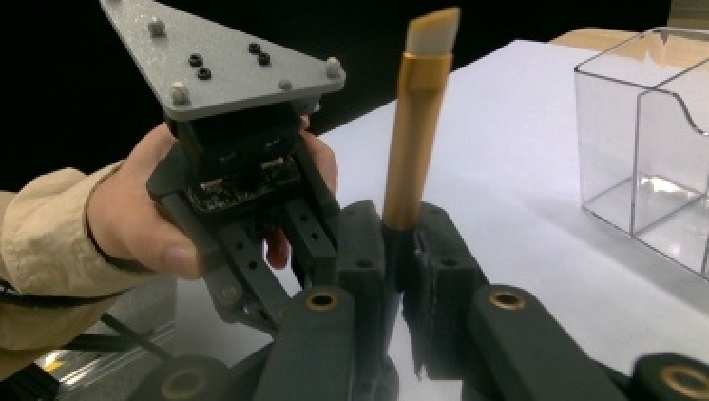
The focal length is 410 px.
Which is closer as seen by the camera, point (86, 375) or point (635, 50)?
point (635, 50)

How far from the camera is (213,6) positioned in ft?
2.56

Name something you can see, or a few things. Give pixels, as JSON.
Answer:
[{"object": "gold ferrule", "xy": [417, 126]}]

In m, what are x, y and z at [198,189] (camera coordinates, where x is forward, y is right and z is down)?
(0.168, -0.063, -0.005)

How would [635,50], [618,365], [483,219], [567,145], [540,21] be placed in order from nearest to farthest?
[618,365] < [635,50] < [483,219] < [567,145] < [540,21]

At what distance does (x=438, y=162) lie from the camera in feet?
1.28

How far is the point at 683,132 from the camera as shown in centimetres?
18.5

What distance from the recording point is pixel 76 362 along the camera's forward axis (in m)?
1.41

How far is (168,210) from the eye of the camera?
16.6 cm

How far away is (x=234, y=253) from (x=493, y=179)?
0.24 m

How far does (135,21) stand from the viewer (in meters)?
0.13

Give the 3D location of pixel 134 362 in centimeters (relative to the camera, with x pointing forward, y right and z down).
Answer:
(131.3, -71.4, 52.4)

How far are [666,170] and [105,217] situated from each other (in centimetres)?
27.2

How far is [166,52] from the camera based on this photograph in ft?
0.43

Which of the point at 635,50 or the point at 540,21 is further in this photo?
the point at 540,21

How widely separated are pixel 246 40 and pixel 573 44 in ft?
1.77

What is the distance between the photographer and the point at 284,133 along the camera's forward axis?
155mm

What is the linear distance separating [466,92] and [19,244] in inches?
17.37
